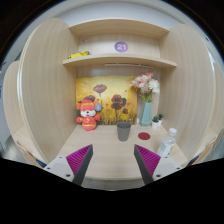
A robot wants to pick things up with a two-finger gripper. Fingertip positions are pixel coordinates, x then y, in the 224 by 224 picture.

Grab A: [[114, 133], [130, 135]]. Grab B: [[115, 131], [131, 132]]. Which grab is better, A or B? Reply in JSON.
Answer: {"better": "B", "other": "misses"}

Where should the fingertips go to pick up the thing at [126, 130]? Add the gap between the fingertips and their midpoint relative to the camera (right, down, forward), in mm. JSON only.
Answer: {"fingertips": [[115, 131], [131, 132]], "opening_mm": 90, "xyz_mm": [65, 119, 500]}

